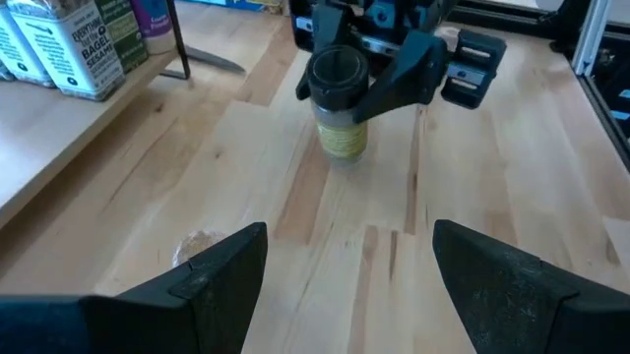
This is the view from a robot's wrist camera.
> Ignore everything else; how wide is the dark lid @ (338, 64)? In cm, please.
3.9 cm
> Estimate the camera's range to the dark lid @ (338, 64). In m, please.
0.211 m
